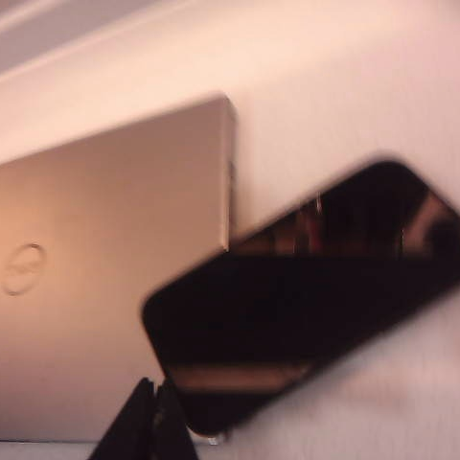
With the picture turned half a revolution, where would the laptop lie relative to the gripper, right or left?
Right.
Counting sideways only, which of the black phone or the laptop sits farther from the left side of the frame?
The black phone.
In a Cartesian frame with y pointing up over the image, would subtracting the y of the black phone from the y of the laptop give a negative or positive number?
Positive.
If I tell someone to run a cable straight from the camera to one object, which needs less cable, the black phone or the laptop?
The black phone.
